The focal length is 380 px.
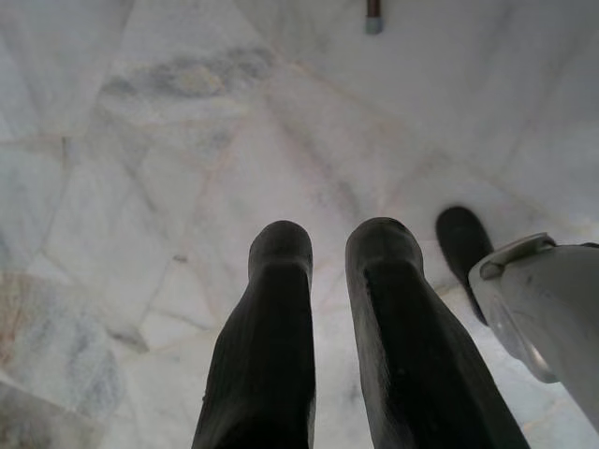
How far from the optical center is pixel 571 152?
52.5 cm

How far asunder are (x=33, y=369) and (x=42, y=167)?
0.483m

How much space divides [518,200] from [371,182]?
0.699ft

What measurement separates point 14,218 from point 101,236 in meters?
0.261

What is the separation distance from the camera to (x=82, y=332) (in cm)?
85.2

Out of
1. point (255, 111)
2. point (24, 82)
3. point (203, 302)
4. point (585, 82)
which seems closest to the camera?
point (585, 82)

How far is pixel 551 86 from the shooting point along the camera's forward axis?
1.715ft

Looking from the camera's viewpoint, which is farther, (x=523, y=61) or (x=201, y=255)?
(x=201, y=255)

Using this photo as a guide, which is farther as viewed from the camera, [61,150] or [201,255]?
[61,150]

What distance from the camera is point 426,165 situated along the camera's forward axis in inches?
22.94

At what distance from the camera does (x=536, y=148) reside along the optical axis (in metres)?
0.537

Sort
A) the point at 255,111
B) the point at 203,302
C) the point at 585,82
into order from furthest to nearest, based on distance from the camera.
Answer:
the point at 203,302 → the point at 255,111 → the point at 585,82

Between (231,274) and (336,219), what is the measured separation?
0.739 feet

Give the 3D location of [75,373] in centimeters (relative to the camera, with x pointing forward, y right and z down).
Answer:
(87.2, -51.8, 34.2)

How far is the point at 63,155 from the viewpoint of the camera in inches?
32.18

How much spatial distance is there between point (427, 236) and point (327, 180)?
0.597ft

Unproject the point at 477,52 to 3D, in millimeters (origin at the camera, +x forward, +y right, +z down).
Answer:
(545, 250, -244)

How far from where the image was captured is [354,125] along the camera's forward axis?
608mm

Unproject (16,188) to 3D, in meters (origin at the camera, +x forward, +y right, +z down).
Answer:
(0.874, -0.655, -0.081)

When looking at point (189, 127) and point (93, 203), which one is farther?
point (93, 203)

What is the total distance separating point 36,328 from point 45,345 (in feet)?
0.151

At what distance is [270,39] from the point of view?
0.636 meters

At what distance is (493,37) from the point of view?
0.537m
